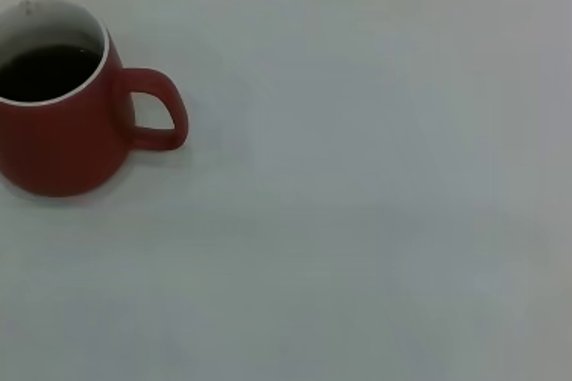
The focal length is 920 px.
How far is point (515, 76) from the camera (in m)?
0.587
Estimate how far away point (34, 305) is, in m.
0.523
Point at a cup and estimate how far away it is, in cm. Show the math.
Pixel: (53, 128)
Opposite edges: (22, 2), (110, 177)
Apparent span = sqrt((110 - 22)^2 + (177 - 2)^2) = 196 px
Real span ≈ 11.3 cm
Distance from the camera = focal length * real span / apparent span = 920 * 11.3 / 196 = 53.0 cm
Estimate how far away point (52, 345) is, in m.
0.512
